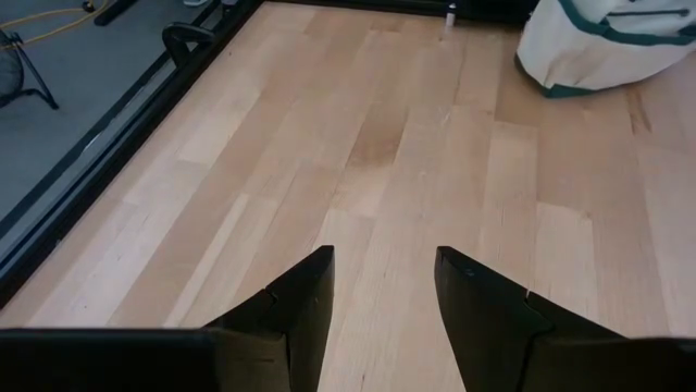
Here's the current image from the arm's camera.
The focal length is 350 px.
Input: what move, relative to the hand itself, reaches the bag seen at (598, 44)
[1] left by 0.240 m, down by 0.083 m, forward by 0.290 m [2] left by 0.240 m, up by 0.083 m, forward by 0.290 m [3] right by 0.240 m, down by 0.083 m, forward by 0.290 m [4] right by 0.240 m, up by 0.083 m, forward by 0.290 m
Output: [4]
